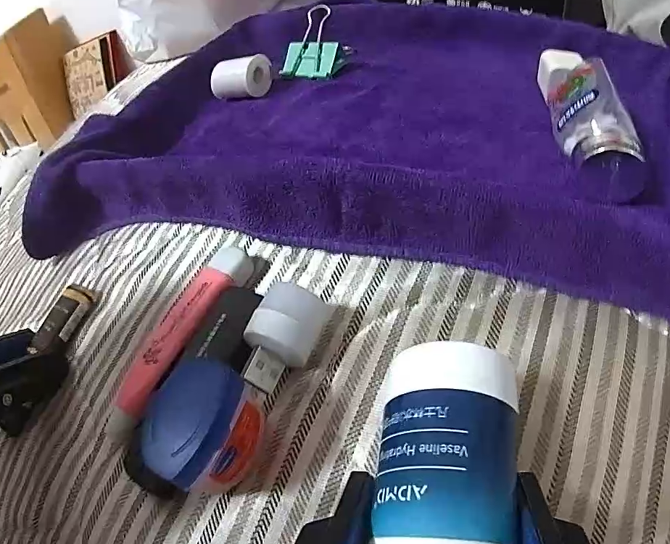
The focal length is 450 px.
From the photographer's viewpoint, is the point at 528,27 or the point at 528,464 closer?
the point at 528,464

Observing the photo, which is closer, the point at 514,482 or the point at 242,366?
the point at 514,482

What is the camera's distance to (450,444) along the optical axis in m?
0.090

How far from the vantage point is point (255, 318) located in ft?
0.465

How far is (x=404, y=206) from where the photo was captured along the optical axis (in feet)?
0.487

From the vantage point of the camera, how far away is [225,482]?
116mm

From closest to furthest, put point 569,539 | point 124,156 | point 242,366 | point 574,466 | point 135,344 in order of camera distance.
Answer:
point 569,539, point 574,466, point 242,366, point 135,344, point 124,156

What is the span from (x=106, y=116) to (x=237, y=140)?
0.096m

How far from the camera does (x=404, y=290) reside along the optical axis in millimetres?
160

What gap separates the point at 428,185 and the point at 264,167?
6.3 cm

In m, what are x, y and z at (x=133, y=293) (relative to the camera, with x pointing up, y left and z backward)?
(-0.005, 0.096, -0.196)

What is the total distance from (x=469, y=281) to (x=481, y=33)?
0.208 meters

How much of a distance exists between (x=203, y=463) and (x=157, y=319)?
9.1 cm

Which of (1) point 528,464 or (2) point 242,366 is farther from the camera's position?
(2) point 242,366

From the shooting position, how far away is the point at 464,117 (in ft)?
0.727

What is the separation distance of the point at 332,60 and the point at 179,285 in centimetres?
17.7

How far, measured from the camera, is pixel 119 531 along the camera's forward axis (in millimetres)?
124

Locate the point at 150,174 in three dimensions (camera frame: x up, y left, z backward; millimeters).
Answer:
(49, 88, -197)

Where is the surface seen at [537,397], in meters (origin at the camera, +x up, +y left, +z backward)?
(-0.038, -0.062, -0.123)

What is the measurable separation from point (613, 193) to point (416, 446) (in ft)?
0.464

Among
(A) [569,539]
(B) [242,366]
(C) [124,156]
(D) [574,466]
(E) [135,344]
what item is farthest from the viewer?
(C) [124,156]

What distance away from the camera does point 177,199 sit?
201mm

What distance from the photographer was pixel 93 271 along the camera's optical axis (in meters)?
0.217
